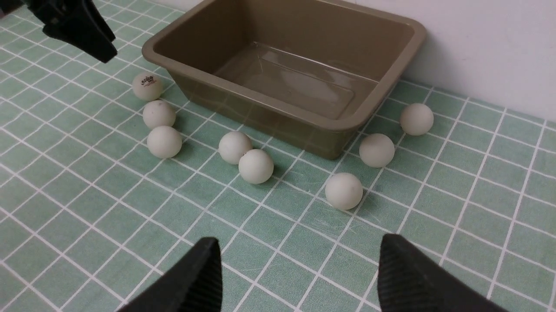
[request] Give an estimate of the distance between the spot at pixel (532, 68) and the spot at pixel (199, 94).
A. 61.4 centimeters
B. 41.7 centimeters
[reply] B.
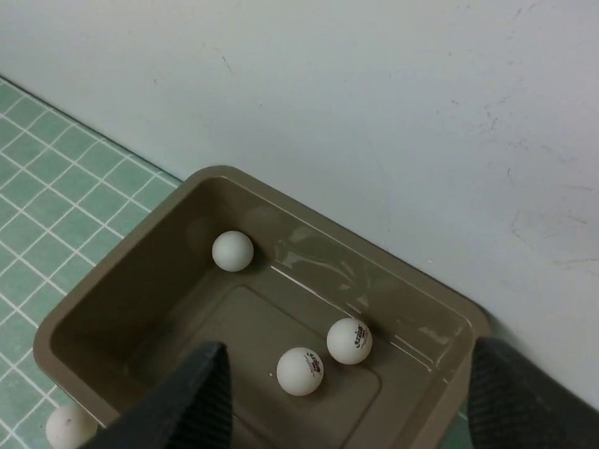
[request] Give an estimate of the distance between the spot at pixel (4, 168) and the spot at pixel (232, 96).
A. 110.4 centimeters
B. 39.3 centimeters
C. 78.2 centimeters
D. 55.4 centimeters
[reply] B.
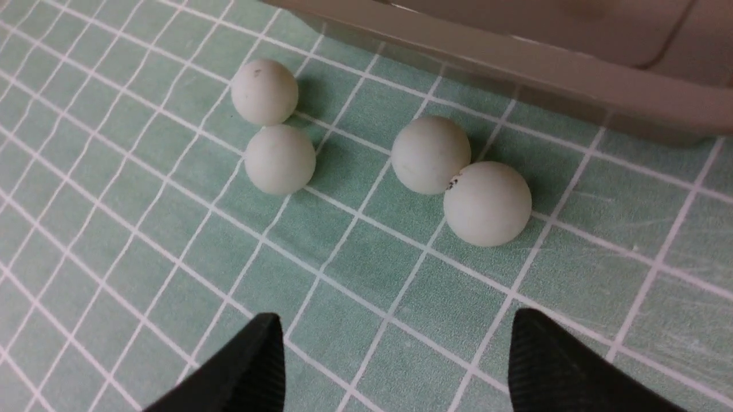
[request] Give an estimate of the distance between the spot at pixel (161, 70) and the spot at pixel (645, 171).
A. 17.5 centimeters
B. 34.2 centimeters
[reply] B.
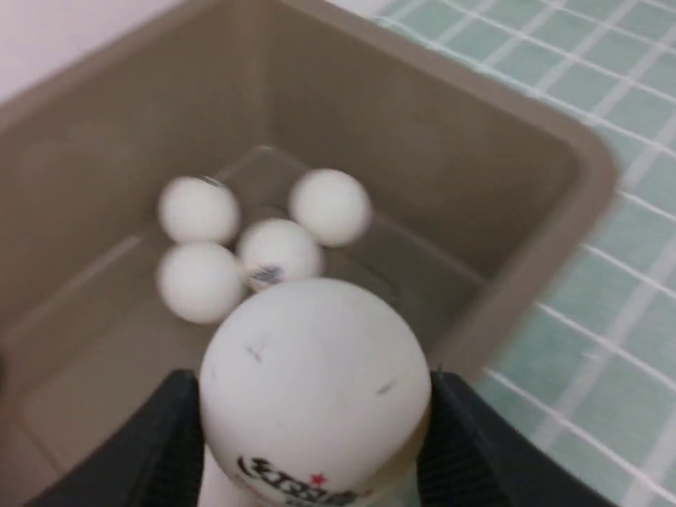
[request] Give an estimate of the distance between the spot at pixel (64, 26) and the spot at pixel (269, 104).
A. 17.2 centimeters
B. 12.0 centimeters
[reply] B.
